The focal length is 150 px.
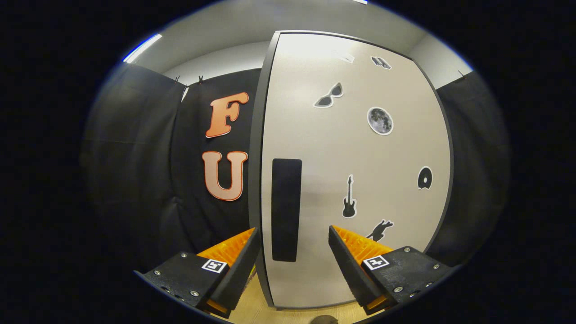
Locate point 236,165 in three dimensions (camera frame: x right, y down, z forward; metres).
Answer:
(-0.272, -0.014, 0.692)

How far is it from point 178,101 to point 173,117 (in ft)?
0.50

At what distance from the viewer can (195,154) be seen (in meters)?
0.72

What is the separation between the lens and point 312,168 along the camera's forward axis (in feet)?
0.71

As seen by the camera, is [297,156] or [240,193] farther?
[240,193]

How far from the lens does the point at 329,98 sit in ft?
0.72

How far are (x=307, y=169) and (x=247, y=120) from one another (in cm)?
59.6

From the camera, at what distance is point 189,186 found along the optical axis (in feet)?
2.40

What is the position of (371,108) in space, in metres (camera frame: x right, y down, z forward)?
(0.143, -0.121, 0.214)

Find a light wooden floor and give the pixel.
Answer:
[251, 306]

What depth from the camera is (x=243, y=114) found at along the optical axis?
0.69 m

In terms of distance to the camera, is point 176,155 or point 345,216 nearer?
point 345,216

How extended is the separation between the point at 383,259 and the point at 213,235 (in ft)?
3.10

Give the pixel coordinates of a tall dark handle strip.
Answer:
(286, 209)

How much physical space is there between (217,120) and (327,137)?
714 mm

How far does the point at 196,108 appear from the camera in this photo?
2.355ft

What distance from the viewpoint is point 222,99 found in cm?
69.7

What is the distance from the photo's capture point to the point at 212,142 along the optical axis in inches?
27.92
